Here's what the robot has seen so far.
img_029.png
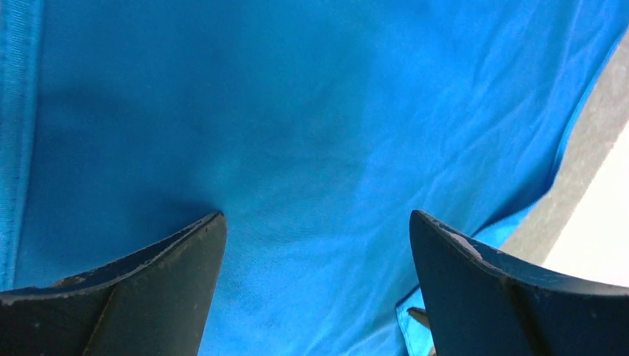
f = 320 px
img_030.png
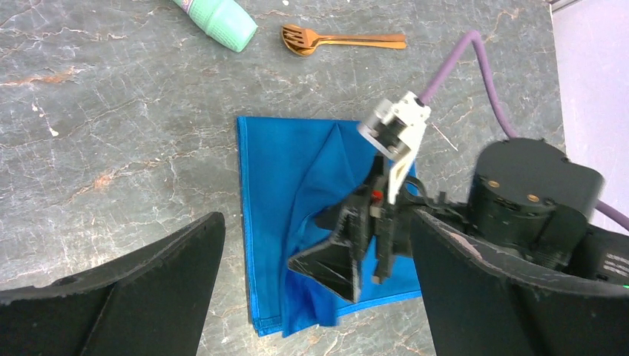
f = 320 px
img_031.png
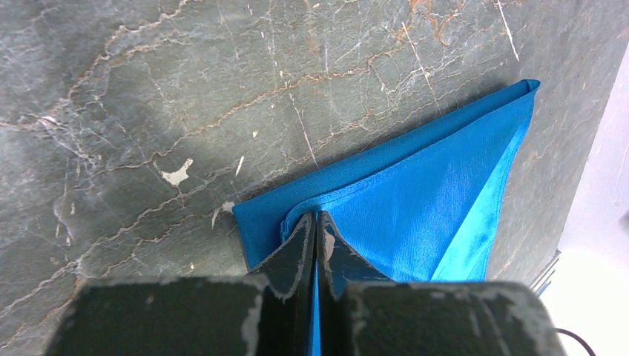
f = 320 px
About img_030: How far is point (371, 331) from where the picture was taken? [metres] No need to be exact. 0.42 m.
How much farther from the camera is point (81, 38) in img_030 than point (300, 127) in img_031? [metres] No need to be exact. 0.16 m.
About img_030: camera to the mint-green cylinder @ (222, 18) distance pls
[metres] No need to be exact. 0.32 m.
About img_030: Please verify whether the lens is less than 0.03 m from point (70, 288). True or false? False.
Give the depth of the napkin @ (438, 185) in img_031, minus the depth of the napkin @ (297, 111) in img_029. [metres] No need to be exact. 0.06 m.
